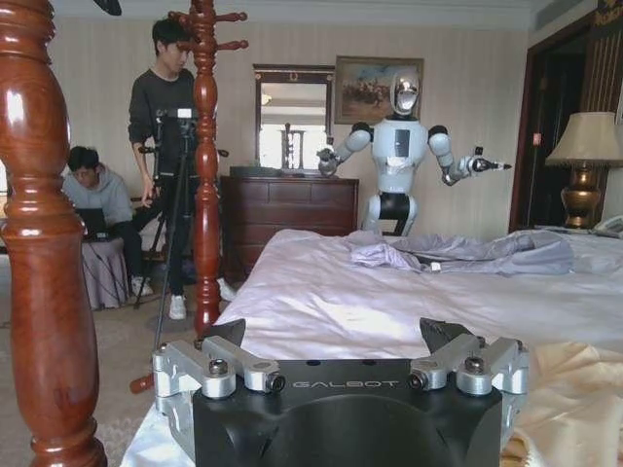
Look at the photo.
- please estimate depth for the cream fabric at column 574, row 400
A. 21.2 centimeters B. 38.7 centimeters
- B
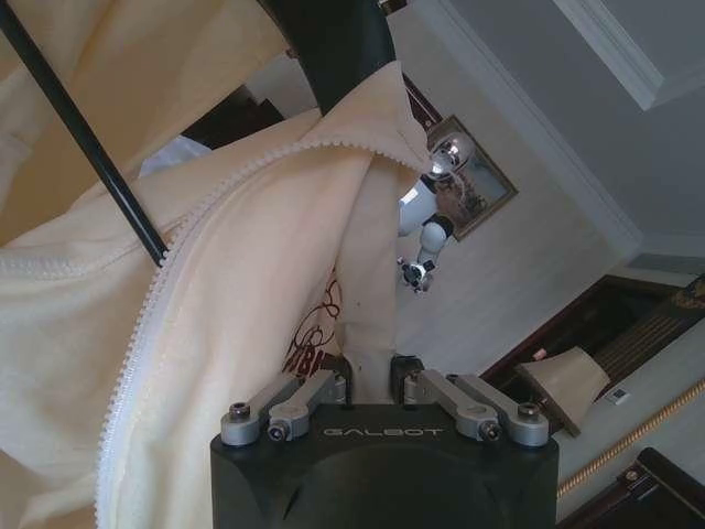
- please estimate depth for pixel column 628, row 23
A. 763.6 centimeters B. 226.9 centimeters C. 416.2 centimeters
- B
